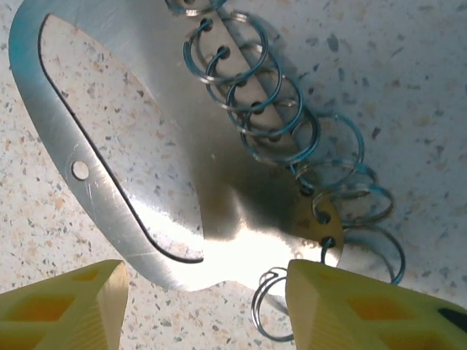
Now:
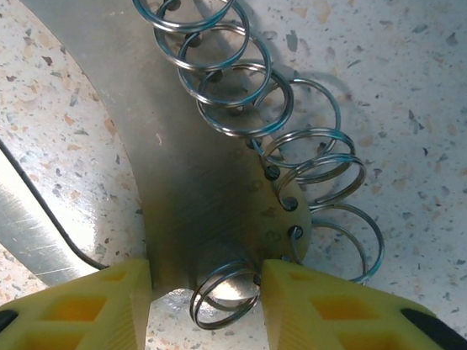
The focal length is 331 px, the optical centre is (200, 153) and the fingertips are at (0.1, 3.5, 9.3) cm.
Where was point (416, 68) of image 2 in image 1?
[465, 45]
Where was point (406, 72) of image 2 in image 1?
[456, 50]
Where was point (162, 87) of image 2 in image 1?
[217, 116]
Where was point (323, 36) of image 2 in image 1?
[362, 33]
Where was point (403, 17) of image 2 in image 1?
out of view
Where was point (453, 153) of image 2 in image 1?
out of view
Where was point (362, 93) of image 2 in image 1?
[410, 77]
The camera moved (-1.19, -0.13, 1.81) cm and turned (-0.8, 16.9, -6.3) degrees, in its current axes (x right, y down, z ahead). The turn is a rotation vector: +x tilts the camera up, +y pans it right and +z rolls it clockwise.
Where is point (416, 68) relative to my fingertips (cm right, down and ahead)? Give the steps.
In image 1: (465, 45)
Lens distortion: small
Corrected for the turn = (465, 45) rotated by (0.8, -16.9, 6.3) degrees = (341, 78)
Parallax in x = 341 - 416 = -75 px
Pixels from centre = 341 - 200 = 141 px
Depth = (focal length × move right - pixels from centre × move ahead) / parallax = (331 × (-1.19) - 141 × 1.81) / (-75) = (-393.89 - 255.21) / (-75) = -649.1 / (-75) = 8.7 cm
Right of the camera = (x - centre x) × depth / focal length = (416 - 200) × 8.7 / 331 = 5.7 cm
Down from the camera = (y - centre y) × depth / focal length = (68 - 153) × 8.7 / 331 = -2.2 cm
From the fingertips = (right, down, depth) - fingertips = (5.7, -2.2, 8.7) - (0.1, 3.5, 9.3) = (5.6, -5.7, -0.6) cm
If I closed now, would that point be between the fingertips? no
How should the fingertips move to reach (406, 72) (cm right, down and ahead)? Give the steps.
In image 1: (456, 50)
Lens distortion: small
Corrected for the turn = (456, 50) rotated by (0.8, -16.9, 6.3) degrees = (334, 81)
Parallax in x = 334 - 406 = -72 px
Pixels from centre = 334 - 200 = 134 px
Depth = (focal length × move right - pixels from centre × move ahead) / parallax = (331 × (-1.19) - 134 × 1.81) / (-72) = (-393.89 - 242.54) / (-72) = -636.43 / (-72) = 8.8 cm
Right of the camera = (x - centre x) × depth / focal length = (406 - 200) × 8.8 / 331 = 5.5 cm
Down from the camera = (y - centre y) × depth / focal length = (72 - 153) × 8.8 / 331 = -2.2 cm
From the fingertips = (right, down, depth) - fingertips = (5.5, -2.2, 8.8) - (0.1, 3.5, 9.3) = (5.4, -5.7, -0.5) cm
If I closed now, would that point be between the fingertips? no
